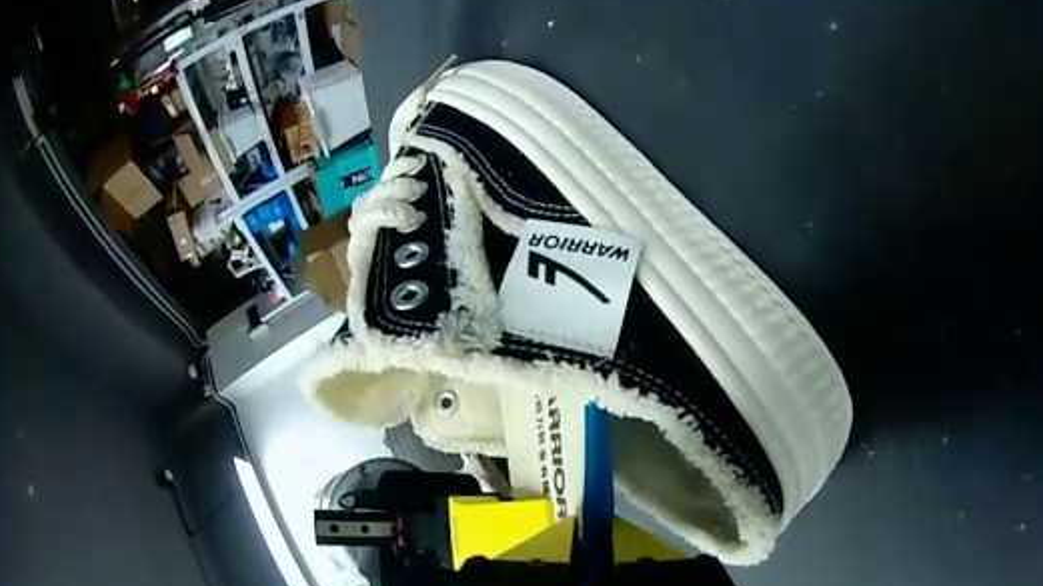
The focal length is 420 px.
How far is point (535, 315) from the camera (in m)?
0.11
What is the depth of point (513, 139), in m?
0.13
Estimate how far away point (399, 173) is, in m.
0.15
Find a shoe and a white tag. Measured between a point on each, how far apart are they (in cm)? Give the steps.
Shoe: at (719, 385), depth ≈ 10.3 cm
White tag: at (567, 281), depth ≈ 11.0 cm
Difference across the image ≈ 4.7 cm
Depth difference = 11.0 - 10.3 = 0.7 cm
Total distance = √(difference across the image² + depth difference²) = √(4.7² + 0.7²) = 4.8 cm
